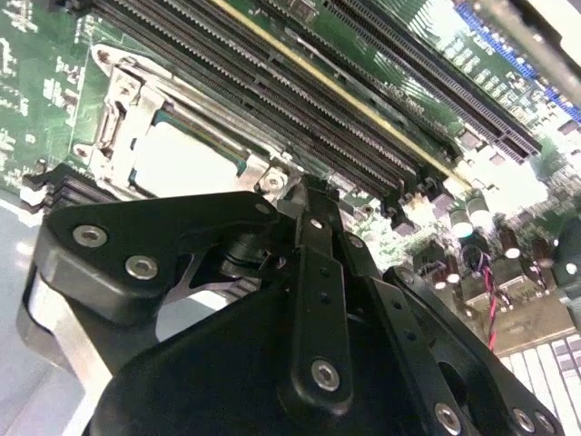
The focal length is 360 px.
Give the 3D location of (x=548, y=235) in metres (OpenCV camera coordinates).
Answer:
(0.116, 0.009, 0.158)

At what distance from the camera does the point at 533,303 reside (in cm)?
16.4

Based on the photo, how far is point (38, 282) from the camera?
70mm

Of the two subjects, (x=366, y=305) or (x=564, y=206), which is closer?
(x=366, y=305)

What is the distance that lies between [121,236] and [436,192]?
10.9 cm

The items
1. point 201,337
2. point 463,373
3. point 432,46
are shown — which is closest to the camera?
point 201,337

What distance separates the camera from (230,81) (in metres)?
0.134

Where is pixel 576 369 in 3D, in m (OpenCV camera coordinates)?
(0.111, 0.059, 0.138)

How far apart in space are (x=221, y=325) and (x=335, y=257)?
0.182 feet

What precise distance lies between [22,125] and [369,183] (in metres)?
0.165

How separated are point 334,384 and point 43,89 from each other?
169 millimetres

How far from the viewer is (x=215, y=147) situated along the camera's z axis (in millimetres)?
151

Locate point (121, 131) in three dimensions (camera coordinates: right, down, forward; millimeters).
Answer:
(-72, -37, 154)

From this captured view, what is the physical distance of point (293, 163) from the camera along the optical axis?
15.6 cm

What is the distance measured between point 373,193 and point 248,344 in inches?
4.01

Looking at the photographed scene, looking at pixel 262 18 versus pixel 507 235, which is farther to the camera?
pixel 507 235

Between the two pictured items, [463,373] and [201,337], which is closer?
[201,337]

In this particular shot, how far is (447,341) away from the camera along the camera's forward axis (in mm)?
98

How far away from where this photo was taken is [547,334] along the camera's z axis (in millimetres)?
152

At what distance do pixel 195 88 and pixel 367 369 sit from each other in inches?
4.59

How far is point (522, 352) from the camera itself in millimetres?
158

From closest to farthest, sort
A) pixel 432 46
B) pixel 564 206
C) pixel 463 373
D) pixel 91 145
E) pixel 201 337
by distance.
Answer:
pixel 201 337
pixel 463 373
pixel 432 46
pixel 564 206
pixel 91 145

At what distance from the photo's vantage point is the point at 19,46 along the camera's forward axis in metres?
0.142
